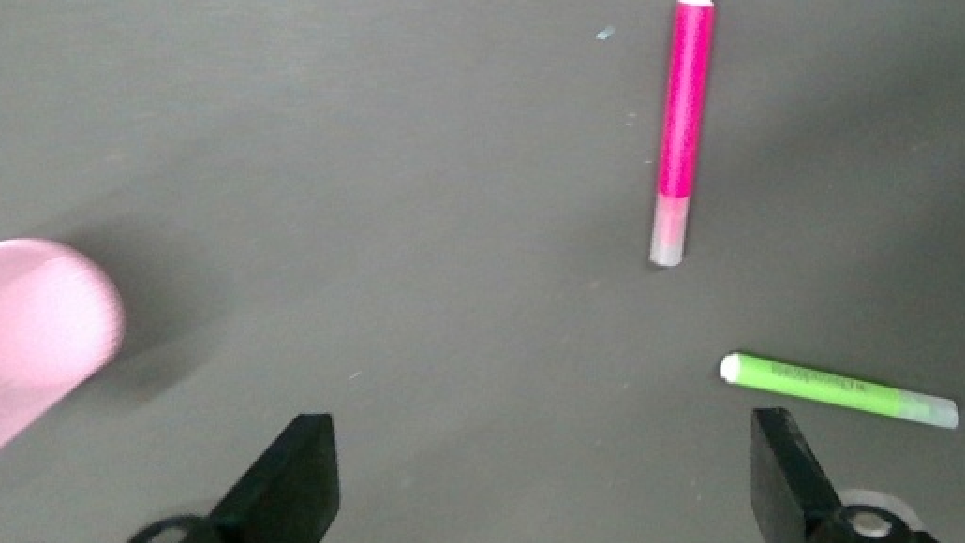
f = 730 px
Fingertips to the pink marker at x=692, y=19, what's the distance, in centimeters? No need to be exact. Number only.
23
